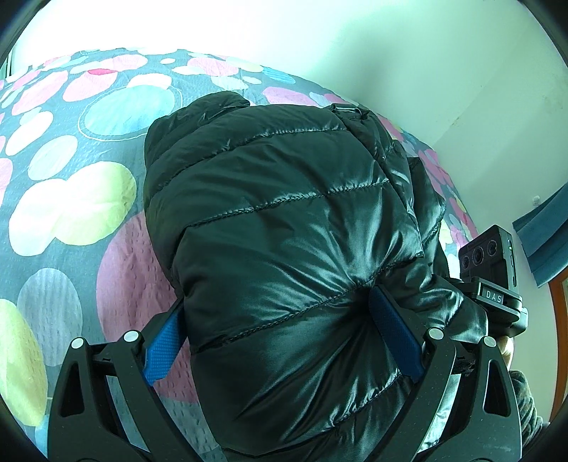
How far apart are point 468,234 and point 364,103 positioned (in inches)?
22.21

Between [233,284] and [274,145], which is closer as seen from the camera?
[233,284]

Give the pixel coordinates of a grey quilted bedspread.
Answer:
[64, 213]

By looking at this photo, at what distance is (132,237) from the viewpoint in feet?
0.482

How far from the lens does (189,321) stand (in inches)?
3.40

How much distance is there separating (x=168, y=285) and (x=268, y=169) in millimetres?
114

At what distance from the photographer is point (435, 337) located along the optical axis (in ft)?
0.199

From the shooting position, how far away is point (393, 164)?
4.99 inches

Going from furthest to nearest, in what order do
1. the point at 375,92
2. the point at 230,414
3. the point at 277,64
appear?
the point at 375,92 → the point at 277,64 → the point at 230,414

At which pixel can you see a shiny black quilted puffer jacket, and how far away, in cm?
(280, 227), 9.3 cm

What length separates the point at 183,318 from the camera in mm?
92

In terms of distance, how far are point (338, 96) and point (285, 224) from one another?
0.638 metres

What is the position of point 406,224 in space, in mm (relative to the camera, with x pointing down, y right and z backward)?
(-3, 70, -113)

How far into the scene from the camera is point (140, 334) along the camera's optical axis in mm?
64

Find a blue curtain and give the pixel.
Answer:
[543, 242]

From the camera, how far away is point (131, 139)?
19.4 centimetres

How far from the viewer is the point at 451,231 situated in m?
0.426

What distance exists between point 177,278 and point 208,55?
0.571 metres

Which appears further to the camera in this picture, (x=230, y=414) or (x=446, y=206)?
(x=446, y=206)

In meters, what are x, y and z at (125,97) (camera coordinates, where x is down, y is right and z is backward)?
(-0.203, -0.245, -0.223)
